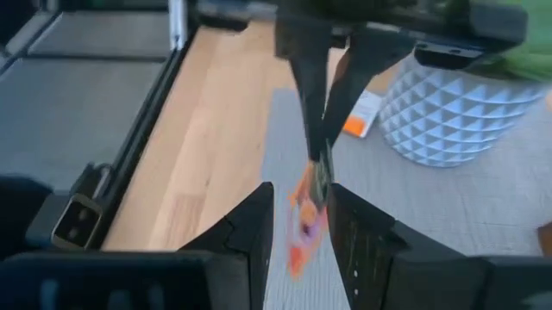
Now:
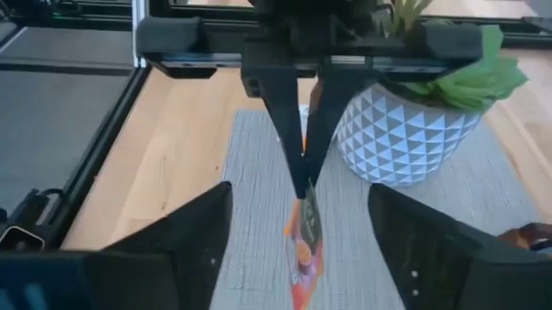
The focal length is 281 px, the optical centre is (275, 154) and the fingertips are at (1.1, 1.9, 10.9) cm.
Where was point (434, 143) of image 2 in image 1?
[492, 118]
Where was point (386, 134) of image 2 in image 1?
[439, 110]
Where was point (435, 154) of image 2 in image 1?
[492, 130]
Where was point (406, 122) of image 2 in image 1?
[463, 96]
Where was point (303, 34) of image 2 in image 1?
out of view
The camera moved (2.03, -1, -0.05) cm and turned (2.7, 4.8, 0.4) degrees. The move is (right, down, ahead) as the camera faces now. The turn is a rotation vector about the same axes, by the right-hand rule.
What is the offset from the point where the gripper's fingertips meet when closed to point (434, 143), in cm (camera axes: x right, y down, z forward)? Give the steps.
Match in image 1: (492, 118)
Lens distortion: small
Corrected for the turn = (492, 118) rotated by (-2.7, -4.8, -0.4) degrees = (456, 132)
Disparity in x = 456 − 434 = 22 px
Pixels from centre = 456 − 275 = 181 px
Depth = (focal length × move right − pixels from centre × move ahead) ÷ disparity = (281 × 2.03 − 181 × (-0.05)) ÷ 22 = (570.43 − (-9.05)) ÷ 22 = 579.48 ÷ 22 = 26.3 cm
Right of the camera = (x − centre x) × depth ÷ focal length = (434 − 275) × 26.3 ÷ 281 = 14.9 cm
Down from the camera = (y − centre y) × depth ÷ focal length = (143 − 154) × 26.3 ÷ 281 = -1.0 cm
From the fingertips = (right, down, depth) − fingertips = (14.9, -1.0, 26.3) − (1.1, 1.9, 10.9) = (13.8, -2.9, 15.4) cm
Would the fingertips close on that exact spot? no
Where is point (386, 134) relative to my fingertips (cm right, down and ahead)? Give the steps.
Match in image 1: (439, 110)
Lens distortion: small
Corrected for the turn = (439, 110) rotated by (-2.7, -4.8, -0.4) degrees = (408, 124)
Disparity in x = 408 − 386 = 22 px
Pixels from centre = 408 − 275 = 133 px
Depth = (focal length × move right − pixels from centre × move ahead) ÷ disparity = (281 × 2.03 − 133 × (-0.05)) ÷ 22 = (570.43 − (-6.65)) ÷ 22 = 577.08 ÷ 22 = 26.2 cm
Right of the camera = (x − centre x) × depth ÷ focal length = (386 − 275) × 26.2 ÷ 281 = 10.3 cm
Down from the camera = (y − centre y) × depth ÷ focal length = (134 − 154) × 26.2 ÷ 281 = -1.9 cm
From the fingertips = (right, down, depth) − fingertips = (10.3, -1.9, 26.2) − (1.1, 1.9, 10.9) = (9.2, -3.8, 15.3) cm
Would the fingertips close on that exact spot? no
